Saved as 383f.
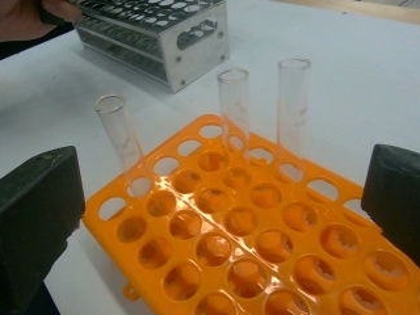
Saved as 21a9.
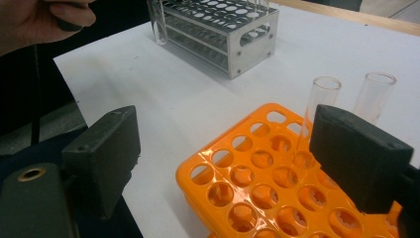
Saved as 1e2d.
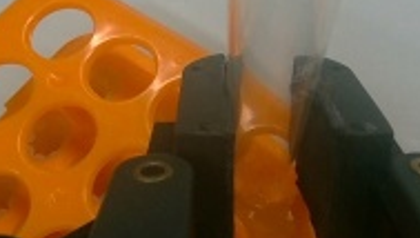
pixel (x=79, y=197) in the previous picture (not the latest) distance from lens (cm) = 6.7
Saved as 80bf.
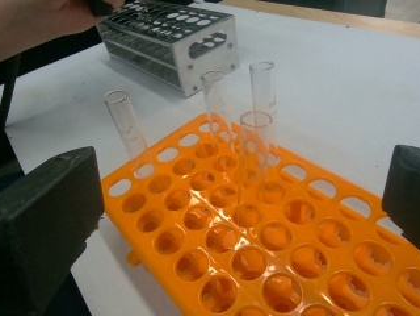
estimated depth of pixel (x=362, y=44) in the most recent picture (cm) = 40.2
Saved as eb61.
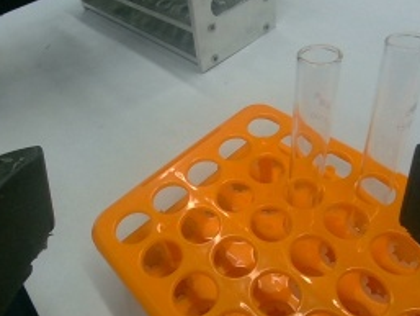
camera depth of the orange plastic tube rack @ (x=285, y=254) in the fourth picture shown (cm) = 15.2
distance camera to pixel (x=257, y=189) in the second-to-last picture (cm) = 17.8
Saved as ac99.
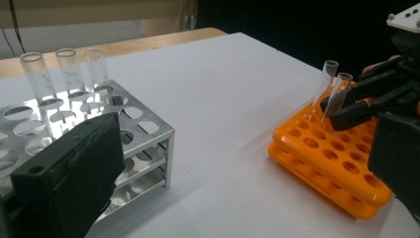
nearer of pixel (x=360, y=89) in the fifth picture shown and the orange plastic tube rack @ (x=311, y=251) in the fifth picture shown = orange plastic tube rack @ (x=311, y=251) in the fifth picture shown
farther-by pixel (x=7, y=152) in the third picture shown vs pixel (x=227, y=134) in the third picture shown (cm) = 4.0
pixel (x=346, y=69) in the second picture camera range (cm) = 31.8
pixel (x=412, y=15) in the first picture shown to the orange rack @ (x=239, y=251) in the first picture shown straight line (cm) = 48.8
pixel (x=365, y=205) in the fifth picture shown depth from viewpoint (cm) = 15.6
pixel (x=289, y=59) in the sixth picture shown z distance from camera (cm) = 58.9
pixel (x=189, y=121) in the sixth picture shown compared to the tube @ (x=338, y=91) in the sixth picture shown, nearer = tube @ (x=338, y=91) in the sixth picture shown
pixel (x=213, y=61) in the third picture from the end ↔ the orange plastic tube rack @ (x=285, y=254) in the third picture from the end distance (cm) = 29.6
